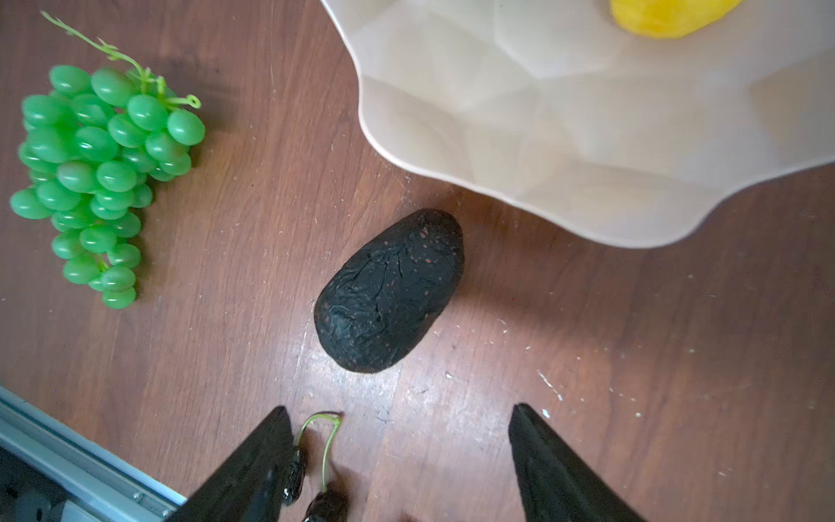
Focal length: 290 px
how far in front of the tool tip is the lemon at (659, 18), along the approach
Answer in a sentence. The forward offset of the lemon at (659, 18) from the gripper's fingertips along the tool axis is 9.7 cm.
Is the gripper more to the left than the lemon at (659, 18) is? Yes
